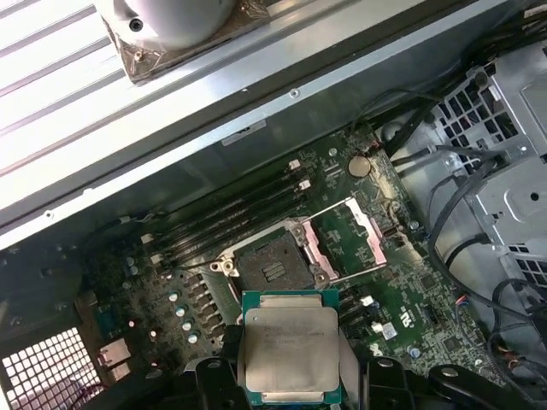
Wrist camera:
- What's the range from the camera to the surface at (357, 317)?
- Close to 30.0 centimetres.
- Tell me which of the open socket @ (272, 269) and the chip @ (290, 350) sits nearer to the lens.
- I'd say the chip.
- Which lies at a shorter distance from the camera: the surface at (182, 77) or the surface at (398, 84)?
- The surface at (398, 84).
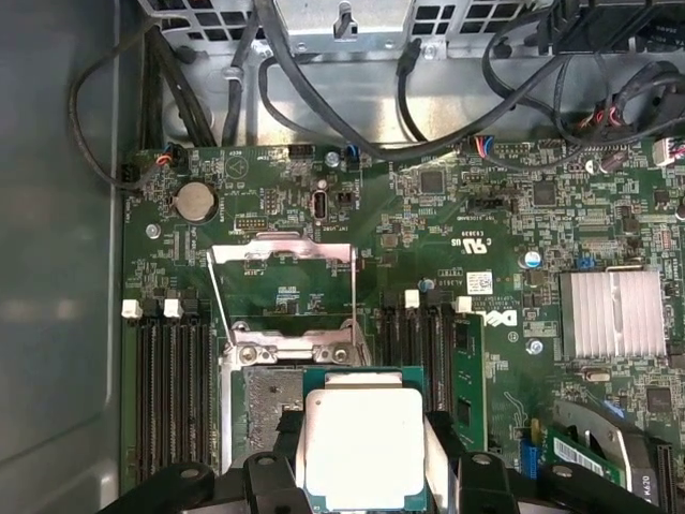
- What's the range from the camera to the cover @ (280, 249)?
- Close to 21.8 centimetres.
- Tell me which of the surface at (59, 285) and the surface at (238, 361) sits nearer to the lens.
- I'd say the surface at (59, 285).
- Which lies at a shorter distance from the camera: the surface at (376, 437) or the surface at (489, 439)?
- The surface at (376, 437).
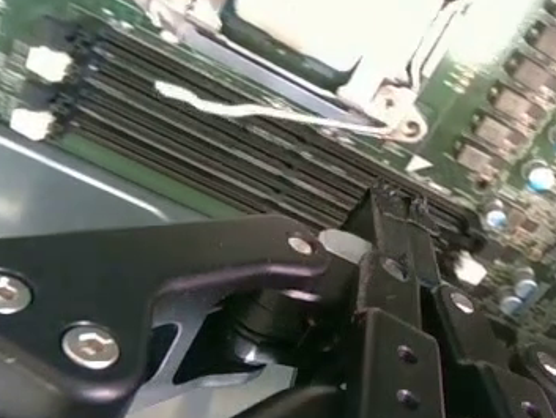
- What's the range from the camera to the thin pale locking lever @ (257, 114)?
- Close to 20.6 centimetres.
- Tell me which of the surface at (429, 163) and the surface at (287, 406) sits nearer to the lens.
- I'd say the surface at (287, 406).
- Which lies at a shorter distance from the camera: the surface at (467, 19) or the surface at (460, 295)?
- The surface at (460, 295).
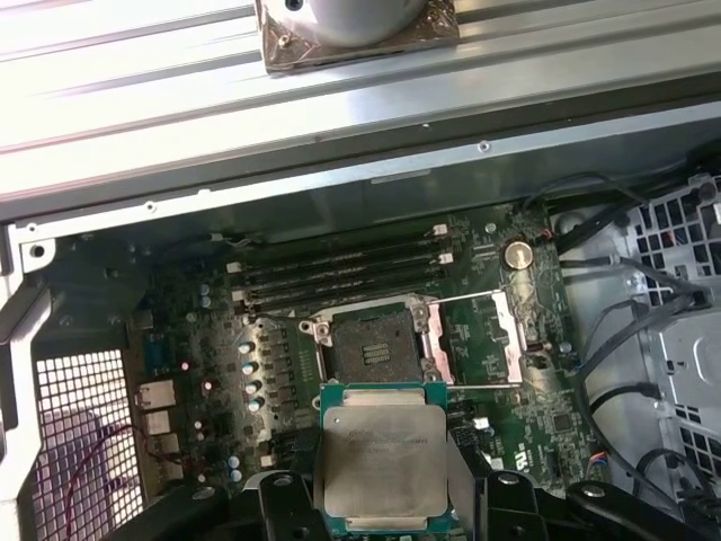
- What's the range from the camera to the cpu cover @ (478, 337)?
- Close to 32.1 centimetres.
- Tell me which of the surface at (36, 193) and the surface at (110, 72) sits nearer to the lens.
- I'd say the surface at (36, 193).
